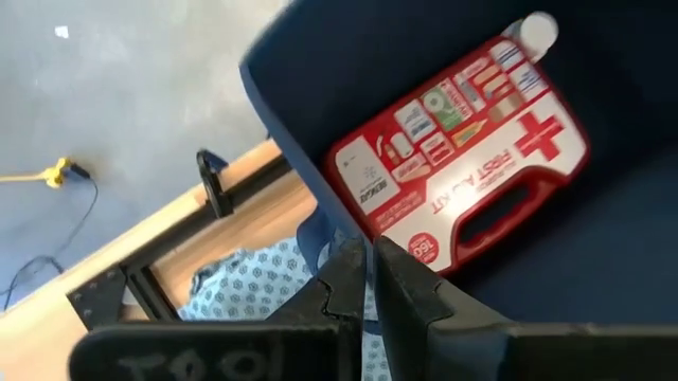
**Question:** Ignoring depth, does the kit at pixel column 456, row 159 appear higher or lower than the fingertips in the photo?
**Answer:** higher

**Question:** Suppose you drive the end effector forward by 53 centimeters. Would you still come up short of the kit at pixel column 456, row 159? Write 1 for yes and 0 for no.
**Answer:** 0

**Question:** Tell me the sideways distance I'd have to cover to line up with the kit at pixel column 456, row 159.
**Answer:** 9.9 centimeters to the right

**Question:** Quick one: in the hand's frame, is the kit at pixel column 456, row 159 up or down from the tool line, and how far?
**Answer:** 2.6 centimeters down

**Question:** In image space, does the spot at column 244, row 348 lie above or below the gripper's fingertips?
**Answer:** below

